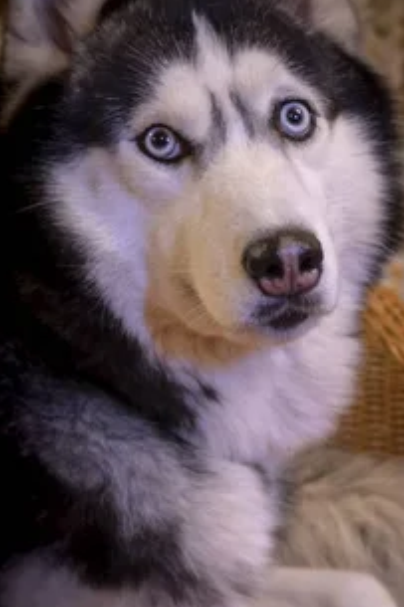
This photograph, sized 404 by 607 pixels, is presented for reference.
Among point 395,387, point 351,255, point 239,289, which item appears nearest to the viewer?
point 239,289

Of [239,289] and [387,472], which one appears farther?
[387,472]

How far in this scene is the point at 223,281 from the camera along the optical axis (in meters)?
1.01

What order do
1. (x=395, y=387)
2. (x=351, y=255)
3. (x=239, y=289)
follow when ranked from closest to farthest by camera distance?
(x=239, y=289) → (x=351, y=255) → (x=395, y=387)

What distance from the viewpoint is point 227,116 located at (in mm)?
1079

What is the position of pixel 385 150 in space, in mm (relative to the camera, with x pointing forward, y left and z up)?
(1203, -165, 138)

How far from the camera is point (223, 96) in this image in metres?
1.09

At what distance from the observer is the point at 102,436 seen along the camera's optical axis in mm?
1088

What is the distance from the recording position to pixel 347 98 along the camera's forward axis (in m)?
1.17

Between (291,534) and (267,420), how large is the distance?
7.1 inches

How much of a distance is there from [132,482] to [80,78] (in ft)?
1.10

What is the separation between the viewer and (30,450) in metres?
1.06

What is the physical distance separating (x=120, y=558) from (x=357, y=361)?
333mm

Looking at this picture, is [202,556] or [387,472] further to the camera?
[387,472]

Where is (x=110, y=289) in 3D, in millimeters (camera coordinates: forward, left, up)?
(1089, 74, 11)

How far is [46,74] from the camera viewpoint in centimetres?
112

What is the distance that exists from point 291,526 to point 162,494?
0.83 ft

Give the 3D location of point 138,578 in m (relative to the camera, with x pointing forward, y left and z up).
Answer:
(1.04, 0.05, -0.21)

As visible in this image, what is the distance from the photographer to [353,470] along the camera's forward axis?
1360 mm

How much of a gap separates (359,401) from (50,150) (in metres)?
0.57

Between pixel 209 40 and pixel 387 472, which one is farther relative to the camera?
pixel 387 472

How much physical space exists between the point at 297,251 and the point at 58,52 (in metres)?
0.29

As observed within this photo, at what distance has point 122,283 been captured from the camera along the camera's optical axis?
1.09m
